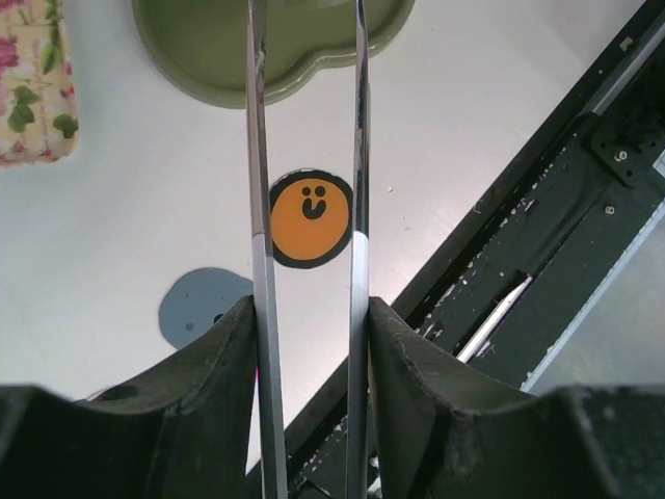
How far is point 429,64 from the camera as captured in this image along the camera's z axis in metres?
0.416

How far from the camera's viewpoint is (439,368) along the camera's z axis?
0.087 metres

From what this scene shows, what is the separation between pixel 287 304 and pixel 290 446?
0.128 meters

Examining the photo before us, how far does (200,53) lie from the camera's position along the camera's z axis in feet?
1.207

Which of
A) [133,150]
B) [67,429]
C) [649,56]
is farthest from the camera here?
[649,56]

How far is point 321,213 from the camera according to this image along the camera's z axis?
39.8 cm

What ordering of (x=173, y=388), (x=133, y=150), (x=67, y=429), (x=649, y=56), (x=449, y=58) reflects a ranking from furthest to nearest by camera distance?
(x=649, y=56) > (x=449, y=58) > (x=133, y=150) > (x=173, y=388) > (x=67, y=429)

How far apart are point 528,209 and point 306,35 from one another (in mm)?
263

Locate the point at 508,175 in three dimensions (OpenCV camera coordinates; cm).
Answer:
(17.0, -7.2, 43.8)

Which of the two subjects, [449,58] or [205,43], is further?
[449,58]

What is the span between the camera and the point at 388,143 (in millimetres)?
410

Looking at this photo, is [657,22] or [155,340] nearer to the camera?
[155,340]

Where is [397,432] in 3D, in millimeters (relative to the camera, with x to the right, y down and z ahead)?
(12, 35, 85)

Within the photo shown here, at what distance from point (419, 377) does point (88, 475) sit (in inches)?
2.17

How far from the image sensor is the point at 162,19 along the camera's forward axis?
360 millimetres

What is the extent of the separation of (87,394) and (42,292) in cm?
9.2

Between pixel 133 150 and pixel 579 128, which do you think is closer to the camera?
pixel 133 150

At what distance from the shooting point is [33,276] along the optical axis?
353mm

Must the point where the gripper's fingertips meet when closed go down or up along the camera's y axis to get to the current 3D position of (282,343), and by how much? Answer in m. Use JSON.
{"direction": "down", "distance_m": 0.065}

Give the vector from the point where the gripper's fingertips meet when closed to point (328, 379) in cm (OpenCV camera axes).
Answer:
(0.3, 10.0, 25.4)

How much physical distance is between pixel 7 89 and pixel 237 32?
0.619ft

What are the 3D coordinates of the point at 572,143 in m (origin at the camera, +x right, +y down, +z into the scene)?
(0.234, -0.103, 0.444)

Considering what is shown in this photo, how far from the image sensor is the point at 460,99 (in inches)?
16.66

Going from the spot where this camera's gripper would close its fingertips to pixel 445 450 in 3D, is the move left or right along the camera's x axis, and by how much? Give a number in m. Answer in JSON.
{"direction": "right", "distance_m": 0.021}

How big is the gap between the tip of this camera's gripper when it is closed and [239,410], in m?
0.054

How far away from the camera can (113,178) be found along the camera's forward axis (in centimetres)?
36.4

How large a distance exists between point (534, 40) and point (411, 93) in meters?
0.138
